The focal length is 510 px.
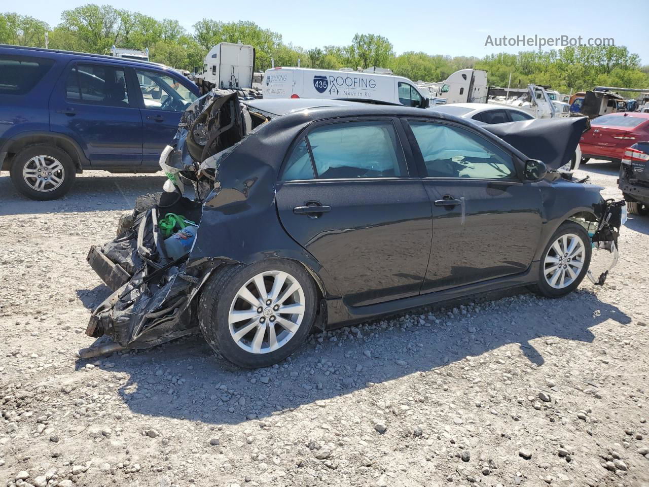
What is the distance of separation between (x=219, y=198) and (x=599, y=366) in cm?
297

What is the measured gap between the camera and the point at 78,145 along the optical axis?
7.26 metres

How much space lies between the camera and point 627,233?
25.3ft

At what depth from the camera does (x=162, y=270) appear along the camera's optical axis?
3.53 metres

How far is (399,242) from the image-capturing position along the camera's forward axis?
12.2 feet

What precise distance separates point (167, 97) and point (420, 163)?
5475 millimetres

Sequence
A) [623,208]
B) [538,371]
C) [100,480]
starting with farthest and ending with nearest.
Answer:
[623,208], [538,371], [100,480]

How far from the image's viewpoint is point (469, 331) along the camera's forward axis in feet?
13.6

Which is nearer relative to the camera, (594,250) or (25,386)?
(25,386)

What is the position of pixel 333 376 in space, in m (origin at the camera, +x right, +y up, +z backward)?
(0.06, -0.88, -3.40)

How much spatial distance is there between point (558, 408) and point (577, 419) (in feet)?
0.40

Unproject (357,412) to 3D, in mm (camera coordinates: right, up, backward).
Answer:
(196, -1000, -3039)

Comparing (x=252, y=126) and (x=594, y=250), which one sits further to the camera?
(x=594, y=250)

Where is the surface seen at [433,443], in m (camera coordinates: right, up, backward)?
(0.60, -1.10, -2.82)

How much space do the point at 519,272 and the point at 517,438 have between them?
1.90 m

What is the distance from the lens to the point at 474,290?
4211mm

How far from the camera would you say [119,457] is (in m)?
2.55

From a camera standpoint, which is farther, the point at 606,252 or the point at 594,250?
the point at 594,250

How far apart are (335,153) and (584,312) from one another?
282 centimetres

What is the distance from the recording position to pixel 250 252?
125 inches

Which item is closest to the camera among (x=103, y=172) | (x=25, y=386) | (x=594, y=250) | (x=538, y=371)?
(x=25, y=386)

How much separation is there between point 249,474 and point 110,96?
21.6ft

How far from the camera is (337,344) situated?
12.5 ft
